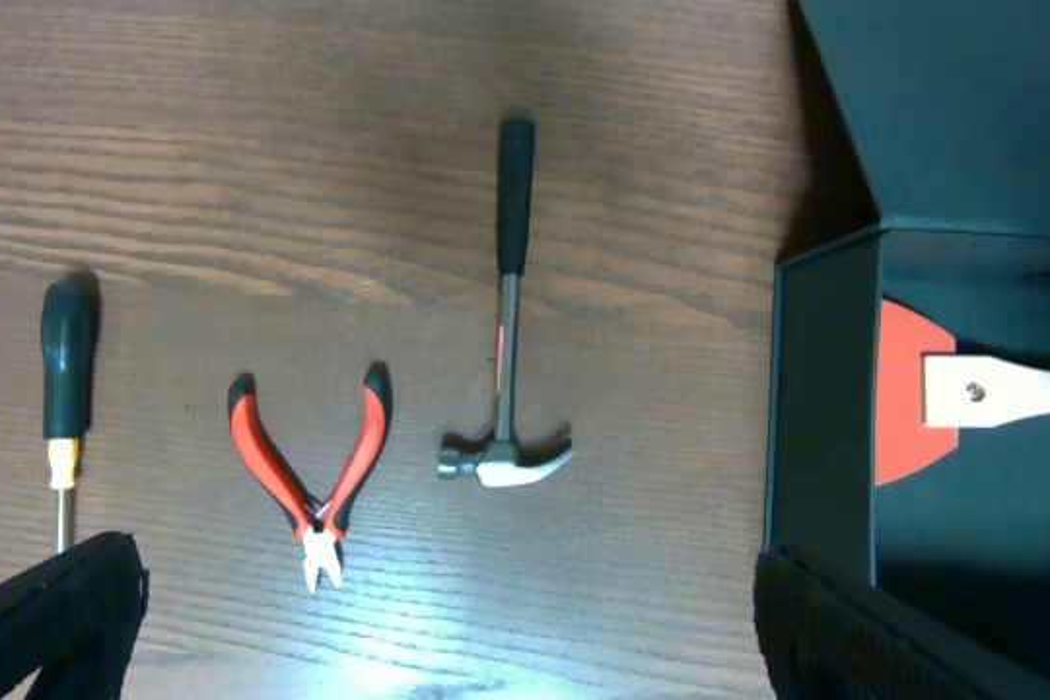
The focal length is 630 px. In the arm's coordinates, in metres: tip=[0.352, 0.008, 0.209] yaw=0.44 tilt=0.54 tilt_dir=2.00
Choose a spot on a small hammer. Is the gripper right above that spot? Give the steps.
Small hammer: pixel (496, 463)
Spot straight below the gripper: (445, 456)
Gap right in the image ≈ 0.025 m
Gap up in the image ≈ -0.003 m
Image right, in the arm's axes = (cos(yaw), sin(yaw)) = (cos(0.44), sin(0.44)) = (0.905, 0.426)
Image up, in the arm's axes = (-sin(yaw), cos(yaw)) = (-0.426, 0.905)
Move = gap right · image right + gap up · image up = 0.025 · (0.905, 0.426) + (-0.003) · (-0.426, 0.905) = (0.024, 0.008) m
New position = tip + move = (0.352, 0.008) + (0.024, 0.008) = (0.376, 0.016) m
Length of the move = √(0.024² + 0.008²) = 0.025 m
Lined up (within 0.02 m)? 0.025 ≥ 0.02, so no
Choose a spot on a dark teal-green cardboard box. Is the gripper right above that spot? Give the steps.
Dark teal-green cardboard box: pixel (945, 70)
Spot straight below the gripper: (445, 456)
Gap right in the image ≈ 0.228 m
Gap up in the image ≈ 0.180 m
Image right, in the arm's axes = (cos(yaw), sin(yaw)) = (cos(0.44), sin(0.44)) = (0.905, 0.426)
Image up, in the arm's axes = (-sin(yaw), cos(yaw)) = (-0.426, 0.905)
Move = gap right · image right + gap up · image up = 0.228 · (0.905, 0.426) + 0.180 · (-0.426, 0.905) = (0.130, 0.260) m
New position = tip + move = (0.352, 0.008) + (0.130, 0.260) = (0.482, 0.268) m
Length of the move = √(0.130² + 0.260²) = 0.291 m
Lined up (within 0.02 m)? 0.291 ≥ 0.02, so no
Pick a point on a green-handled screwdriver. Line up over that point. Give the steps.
Green-handled screwdriver: pixel (69, 312)
Spot straight below the gripper: (445, 456)
Gap right in the image ≈ -0.181 m
Gap up in the image ≈ 0.067 m
Image right, in the arm's axes = (cos(yaw), sin(yaw)) = (cos(0.44), sin(0.44)) = (0.905, 0.426)
Image up, in the arm's axes = (-sin(yaw), cos(yaw)) = (-0.426, 0.905)
Move = gap right · image right + gap up · image up = -0.181 · (0.905, 0.426) + 0.067 · (-0.426, 0.905) = (-0.192, -0.016) m
New position = tip + move = (0.352, 0.008) + (-0.192, -0.016) = (0.160, -0.008) m
Length of the move = √((-0.192)² + (-0.016)²) = 0.193 m
Lined up already (within 0.02 m)? 0.193 ≥ 0.02, so no
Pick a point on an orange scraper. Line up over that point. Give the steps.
Orange scraper: pixel (945, 389)
Spot straight below the gripper: (445, 456)
Gap right in the image ≈ 0.235 m
Gap up in the image ≈ 0.034 m
Image right, in the arm's axes = (cos(yaw), sin(yaw)) = (cos(0.44), sin(0.44)) = (0.905, 0.426)
Image up, in the arm's axes = (-sin(yaw), cos(yaw)) = (-0.426, 0.905)
Move = gap right · image right + gap up · image up = 0.235 · (0.905, 0.426) + 0.034 · (-0.426, 0.905) = (0.198, 0.131) m
New position = tip + move = (0.352, 0.008) + (0.198, 0.131) = (0.550, 0.139) m
Length of the move = √(0.198² + 0.131²) = 0.237 m
Lined up already (within 0.02 m)? 0.237 ≥ 0.02, so no
